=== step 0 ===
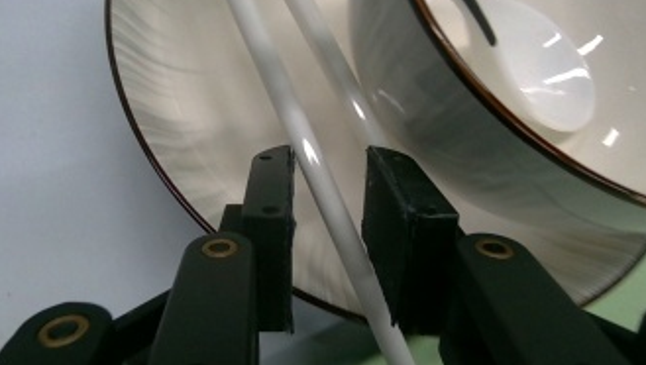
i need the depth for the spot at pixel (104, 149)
Roughly 5.0 inches.
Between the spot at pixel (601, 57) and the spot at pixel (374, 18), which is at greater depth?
The spot at pixel (601, 57).
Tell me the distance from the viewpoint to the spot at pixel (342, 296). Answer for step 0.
Roughly 3.7 inches.
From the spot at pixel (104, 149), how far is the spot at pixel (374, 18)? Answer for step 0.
Roughly 3.5 inches.
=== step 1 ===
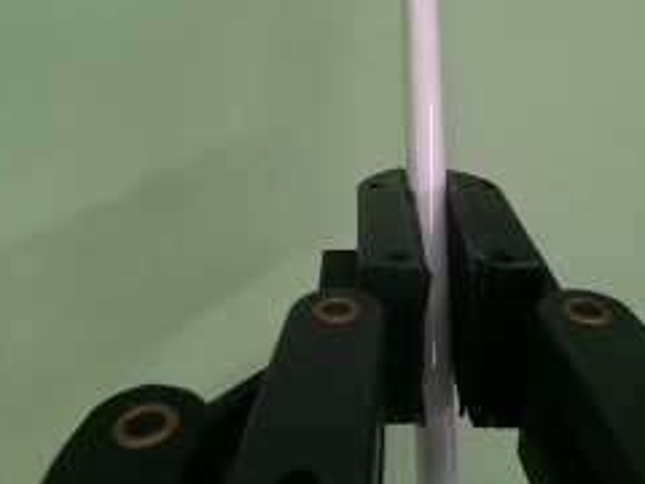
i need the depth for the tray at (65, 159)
Roughly 5.4 inches.
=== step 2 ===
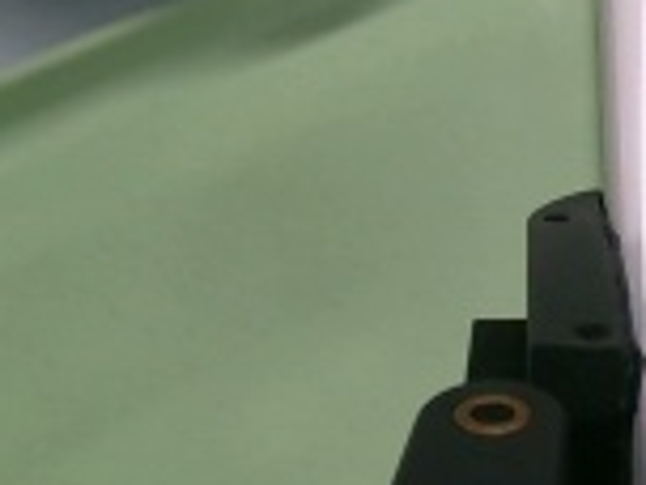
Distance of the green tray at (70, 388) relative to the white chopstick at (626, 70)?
Roughly 4.6 inches.
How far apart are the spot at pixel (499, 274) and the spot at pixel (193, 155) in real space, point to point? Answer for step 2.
Roughly 2.6 inches.
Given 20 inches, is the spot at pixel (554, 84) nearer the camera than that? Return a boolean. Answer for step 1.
True
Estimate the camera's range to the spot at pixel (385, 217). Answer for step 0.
Roughly 3.2 inches.
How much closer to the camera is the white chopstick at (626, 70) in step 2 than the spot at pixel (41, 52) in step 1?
1.7 inches.
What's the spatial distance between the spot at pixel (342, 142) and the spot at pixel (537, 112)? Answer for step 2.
Roughly 1.9 inches.
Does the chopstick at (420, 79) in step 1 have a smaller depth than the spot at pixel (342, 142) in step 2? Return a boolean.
True
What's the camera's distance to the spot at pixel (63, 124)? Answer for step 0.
Roughly 4.9 inches.
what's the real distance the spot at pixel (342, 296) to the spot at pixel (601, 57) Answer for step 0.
Roughly 4.5 inches.
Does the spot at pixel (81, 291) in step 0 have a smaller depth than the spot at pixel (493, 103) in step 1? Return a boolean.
True
